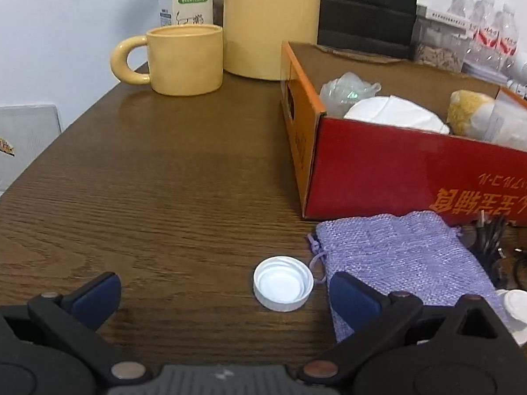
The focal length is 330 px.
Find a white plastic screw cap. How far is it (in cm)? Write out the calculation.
Position in the image: (283, 283)
Endpoints: (252, 284), (314, 284)
Size in pixels = 314 - 252 = 62 px
Actual size ≈ 3.1 cm
Depth = focal length · actual size / size in pixels = 330 · 3.1 / 62 = 16.5 cm
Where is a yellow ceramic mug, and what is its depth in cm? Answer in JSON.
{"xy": [184, 58], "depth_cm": 35.6}
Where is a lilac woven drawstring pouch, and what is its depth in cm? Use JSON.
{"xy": [399, 256], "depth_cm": 16.3}
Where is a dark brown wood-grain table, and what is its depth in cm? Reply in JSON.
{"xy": [162, 186], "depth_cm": 23.9}
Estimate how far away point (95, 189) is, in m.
0.236
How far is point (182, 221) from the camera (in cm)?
21.0
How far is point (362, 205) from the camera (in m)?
0.192
